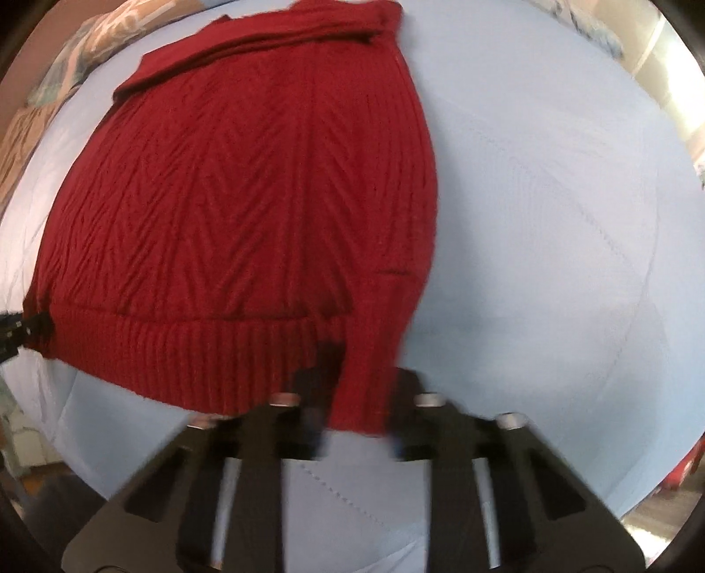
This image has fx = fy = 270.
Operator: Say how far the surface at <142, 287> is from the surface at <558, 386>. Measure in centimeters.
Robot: 27
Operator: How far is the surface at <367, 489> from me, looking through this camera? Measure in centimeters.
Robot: 11
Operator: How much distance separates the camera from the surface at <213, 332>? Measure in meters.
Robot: 0.13
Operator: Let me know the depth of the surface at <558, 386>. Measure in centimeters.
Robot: 12
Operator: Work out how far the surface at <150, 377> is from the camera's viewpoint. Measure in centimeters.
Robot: 13
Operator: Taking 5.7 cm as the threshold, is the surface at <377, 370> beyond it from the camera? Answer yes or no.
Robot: yes
